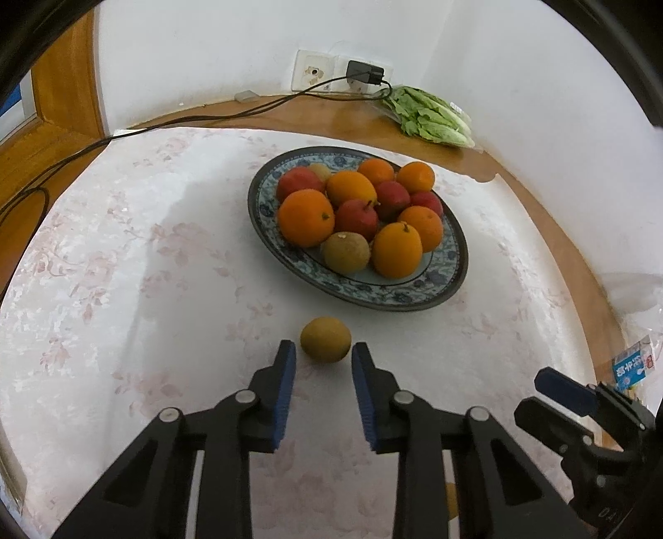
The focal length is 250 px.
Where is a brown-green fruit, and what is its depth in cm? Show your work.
Pixel: (325, 339)
Opposite edges: (300, 339), (351, 339)
Size in pixels = 351 − 300 = 51 px
Physical size ≈ 2.5 cm
Distance = focal length × physical size ÷ size in pixels = 250 × 2.5 ÷ 51 = 12.3 cm
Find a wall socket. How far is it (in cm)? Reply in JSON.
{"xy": [314, 68], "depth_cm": 34.8}
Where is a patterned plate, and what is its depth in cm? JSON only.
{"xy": [440, 272], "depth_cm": 17.3}
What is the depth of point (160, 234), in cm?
15.0
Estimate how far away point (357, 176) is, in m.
0.173
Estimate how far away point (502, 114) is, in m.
0.398
